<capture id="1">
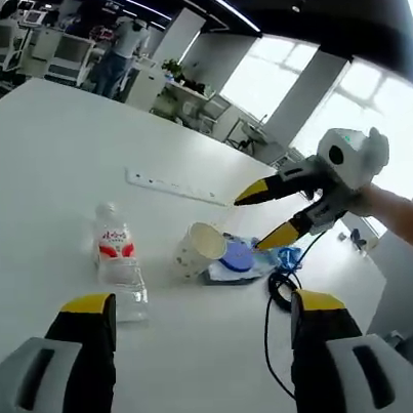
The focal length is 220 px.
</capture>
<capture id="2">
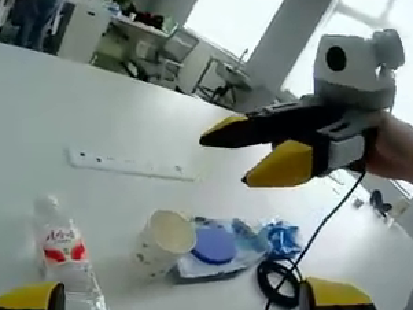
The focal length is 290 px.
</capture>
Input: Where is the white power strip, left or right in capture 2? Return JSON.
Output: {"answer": "left"}
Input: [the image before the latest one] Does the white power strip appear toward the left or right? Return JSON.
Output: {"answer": "left"}
